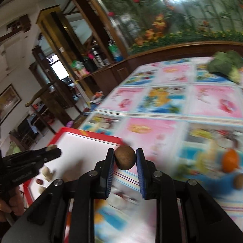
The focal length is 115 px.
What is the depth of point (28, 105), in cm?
81.9
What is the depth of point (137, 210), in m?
0.127
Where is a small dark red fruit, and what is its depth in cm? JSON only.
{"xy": [39, 181], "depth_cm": 22.2}
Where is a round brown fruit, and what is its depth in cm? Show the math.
Pixel: (125, 157)
Opposite edges: (124, 144), (126, 170)
Span in pixels = sqrt((126 - 124)**2 + (170 - 144)**2) = 26 px
True span ~ 2.7 cm
Distance from the camera = focal length * true span / span in pixels = 115 * 2.7 / 26 = 11.9 cm
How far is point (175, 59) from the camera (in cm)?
42.0
